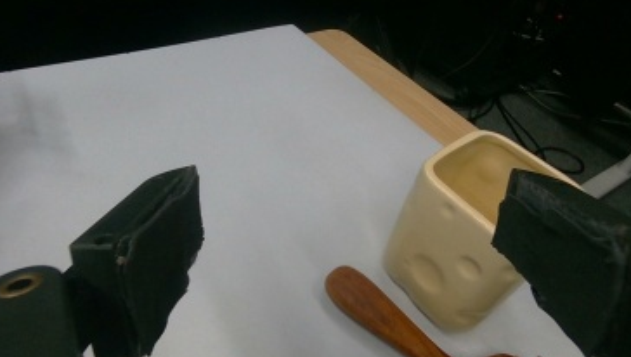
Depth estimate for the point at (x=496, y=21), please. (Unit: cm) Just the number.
124.3

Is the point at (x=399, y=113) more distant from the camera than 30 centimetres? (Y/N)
Y

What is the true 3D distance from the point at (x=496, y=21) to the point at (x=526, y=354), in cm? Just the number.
125.5

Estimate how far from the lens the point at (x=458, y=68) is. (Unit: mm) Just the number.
1406

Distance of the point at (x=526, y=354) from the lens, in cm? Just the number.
26.9

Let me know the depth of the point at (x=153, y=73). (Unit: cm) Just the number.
44.7

